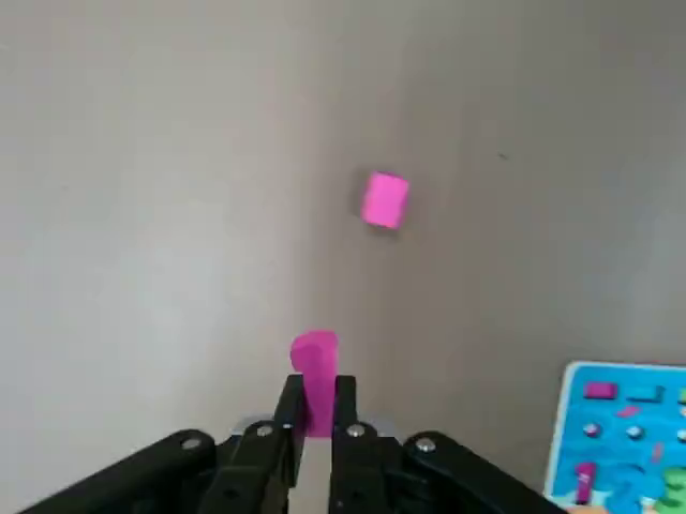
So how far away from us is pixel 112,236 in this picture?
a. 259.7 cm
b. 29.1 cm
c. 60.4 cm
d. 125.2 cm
b. 29.1 cm
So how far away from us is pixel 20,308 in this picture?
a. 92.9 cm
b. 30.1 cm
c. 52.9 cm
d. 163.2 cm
b. 30.1 cm
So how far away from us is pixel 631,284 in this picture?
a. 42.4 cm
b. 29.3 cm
b. 29.3 cm
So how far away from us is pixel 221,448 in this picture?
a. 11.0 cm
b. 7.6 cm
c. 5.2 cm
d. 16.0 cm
a. 11.0 cm
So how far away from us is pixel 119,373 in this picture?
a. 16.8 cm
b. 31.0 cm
b. 31.0 cm
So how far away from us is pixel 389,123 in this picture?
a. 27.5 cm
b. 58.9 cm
a. 27.5 cm
